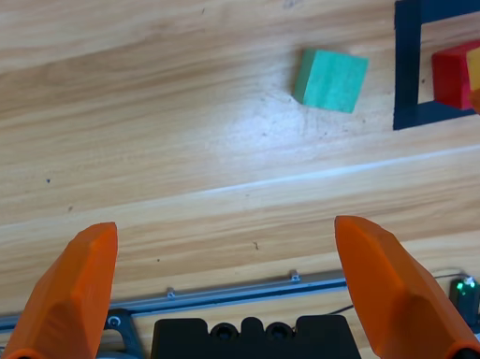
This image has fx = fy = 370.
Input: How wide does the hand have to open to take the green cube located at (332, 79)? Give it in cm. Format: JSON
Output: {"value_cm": 5.5}
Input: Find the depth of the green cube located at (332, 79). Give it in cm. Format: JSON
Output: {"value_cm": 27.2}
